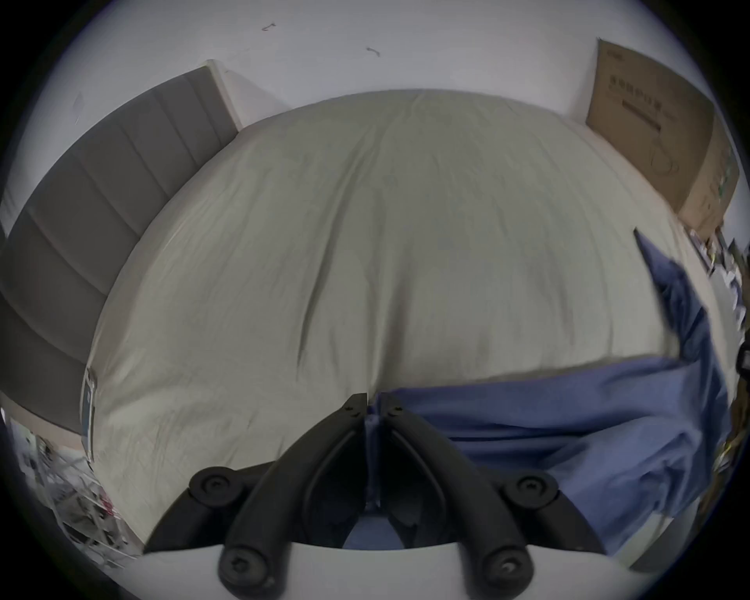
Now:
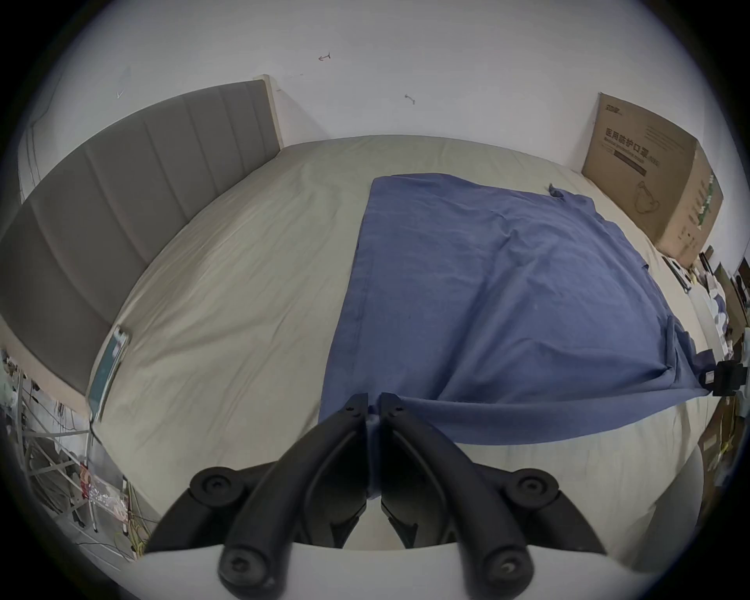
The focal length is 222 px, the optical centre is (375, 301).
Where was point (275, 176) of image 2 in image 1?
[218, 167]
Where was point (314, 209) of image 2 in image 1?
[234, 209]
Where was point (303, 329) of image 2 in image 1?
[196, 395]
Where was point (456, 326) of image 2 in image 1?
hidden
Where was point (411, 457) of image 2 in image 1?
on the gripper
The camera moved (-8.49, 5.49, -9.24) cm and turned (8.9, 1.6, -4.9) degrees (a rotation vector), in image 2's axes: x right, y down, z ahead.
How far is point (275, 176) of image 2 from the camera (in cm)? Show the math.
Match in image 1: (218, 167)
Lens distortion: too large to triangulate
Depth ≈ 51.3 cm
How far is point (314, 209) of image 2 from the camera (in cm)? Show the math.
Match in image 1: (234, 209)
Lens distortion: too large to triangulate
Depth ≈ 35.1 cm
